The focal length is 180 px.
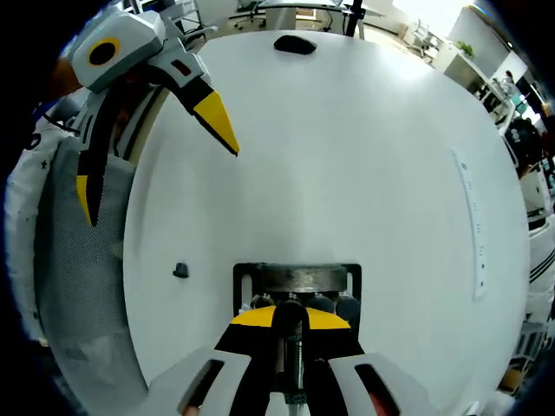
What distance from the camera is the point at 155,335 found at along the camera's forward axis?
168 mm

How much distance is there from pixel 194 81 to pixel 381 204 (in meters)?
0.230

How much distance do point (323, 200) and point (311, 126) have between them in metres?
0.111

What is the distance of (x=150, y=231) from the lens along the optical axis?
0.197 m

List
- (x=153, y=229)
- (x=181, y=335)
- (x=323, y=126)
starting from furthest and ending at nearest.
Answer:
(x=323, y=126) → (x=153, y=229) → (x=181, y=335)

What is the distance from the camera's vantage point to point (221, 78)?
25.6 centimetres

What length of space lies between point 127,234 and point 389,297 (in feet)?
1.194

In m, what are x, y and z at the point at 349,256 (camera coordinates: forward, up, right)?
(0.195, -0.039, 0.070)

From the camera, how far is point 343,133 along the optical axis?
229 millimetres

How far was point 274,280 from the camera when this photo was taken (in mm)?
147

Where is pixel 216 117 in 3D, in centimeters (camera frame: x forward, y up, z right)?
(10.5, 7.2, -4.8)

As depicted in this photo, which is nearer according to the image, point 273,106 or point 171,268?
point 171,268

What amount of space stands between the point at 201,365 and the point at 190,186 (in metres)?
0.211

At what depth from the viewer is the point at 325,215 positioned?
204mm

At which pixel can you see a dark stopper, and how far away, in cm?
(291, 313), 11.4 cm

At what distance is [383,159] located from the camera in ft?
0.728

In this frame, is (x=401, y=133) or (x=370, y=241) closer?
(x=370, y=241)

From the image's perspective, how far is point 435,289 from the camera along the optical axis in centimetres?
18.6
